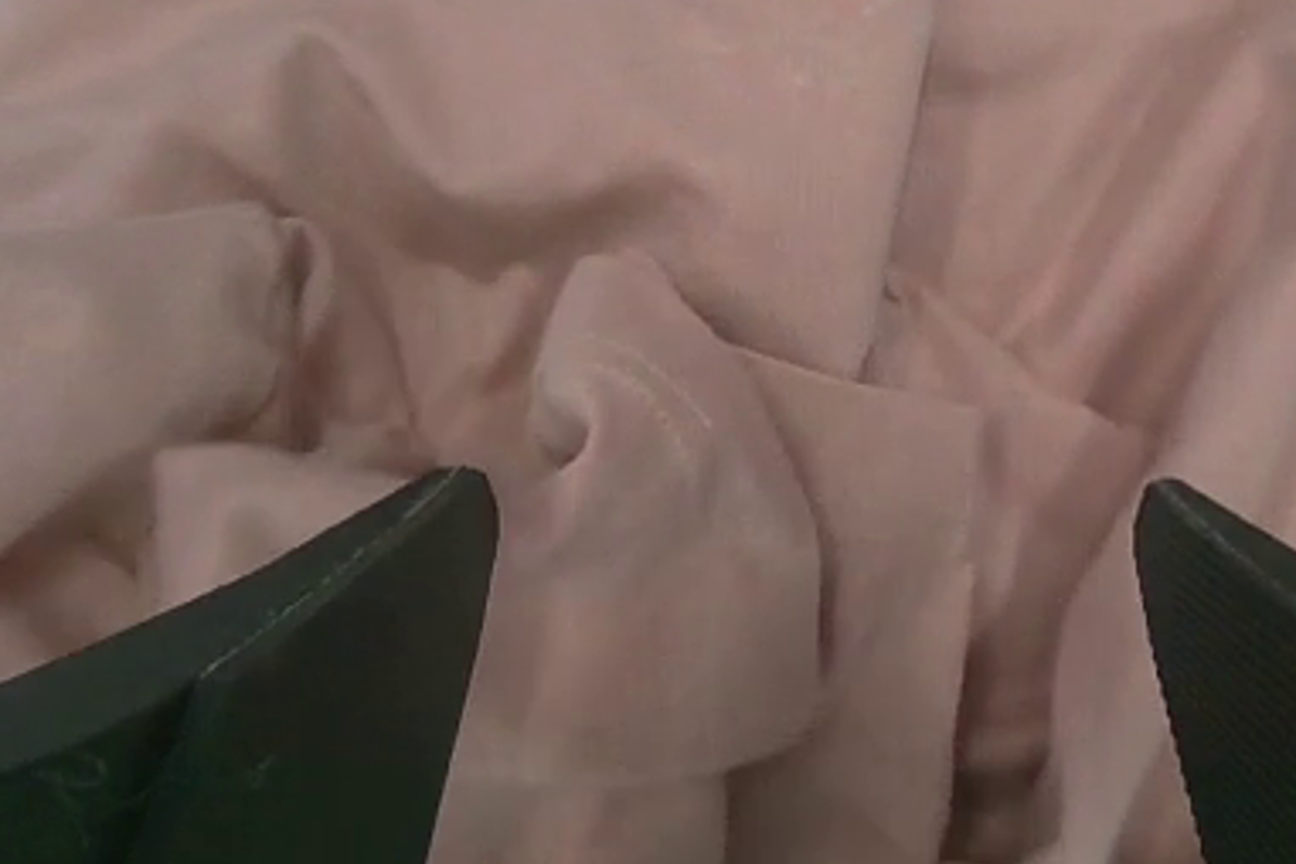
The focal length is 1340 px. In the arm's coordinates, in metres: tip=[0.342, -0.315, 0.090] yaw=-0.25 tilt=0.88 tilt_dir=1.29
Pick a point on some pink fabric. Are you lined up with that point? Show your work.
Pink fabric: pixel (658, 76)
Going straight down, the gripper lands at: (798, 471)
Offset right in the image ~ -0.021 m
Offset up in the image ~ 0.057 m
Image right, in the arm's axes = (cos(yaw), sin(yaw)) = (cos(-0.25), sin(-0.25)) = (0.969, -0.247)
Image up, in the arm's axes = (-sin(yaw), cos(yaw)) = (0.247, 0.969)
Move = offset right * image right + offset up * image up = -0.021 * (0.969, -0.247) + 0.057 * (0.247, 0.969) = (-0.006, 0.060) m
New position = tip + move = (0.342, -0.315) + (-0.006, 0.060) = (0.336, -0.255) m
Length of the move = sqrt((-0.006)**2 + 0.060**2) = 0.060 m
Lined up (within 0.02 m)? 0.060 >= 0.02, so no
